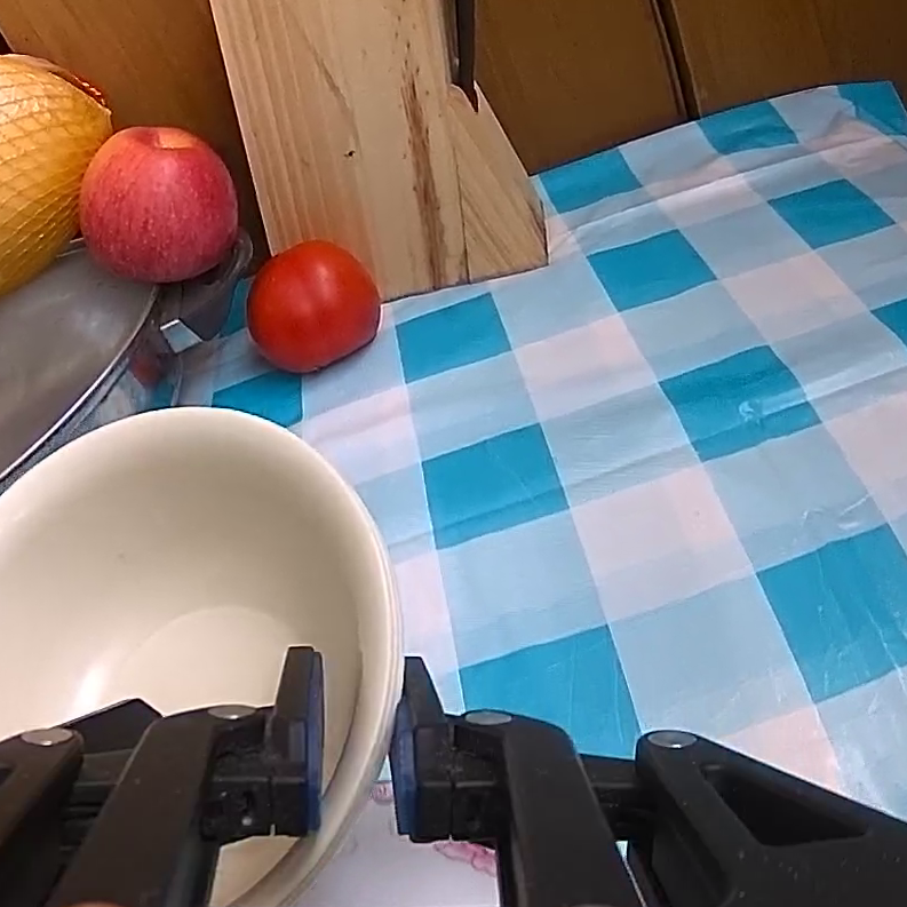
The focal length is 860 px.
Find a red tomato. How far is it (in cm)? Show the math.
Position in the image: (312, 303)
Endpoints: (251, 334), (368, 276)
Span in the image = sqrt((368 - 251)^2 + (334 - 276)^2) = 131 px
Actual span ≈ 6.8 cm
Depth = focal length * actual span / span in the image = 860 * 6.8 / 131 = 44.6 cm
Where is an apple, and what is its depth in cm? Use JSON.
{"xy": [160, 211], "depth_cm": 38.7}
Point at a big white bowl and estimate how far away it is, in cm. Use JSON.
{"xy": [160, 562], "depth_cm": 18.1}
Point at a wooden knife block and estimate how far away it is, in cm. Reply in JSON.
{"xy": [370, 154], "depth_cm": 41.9}
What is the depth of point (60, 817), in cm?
8.3
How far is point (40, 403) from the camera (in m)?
0.378
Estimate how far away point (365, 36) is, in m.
0.371
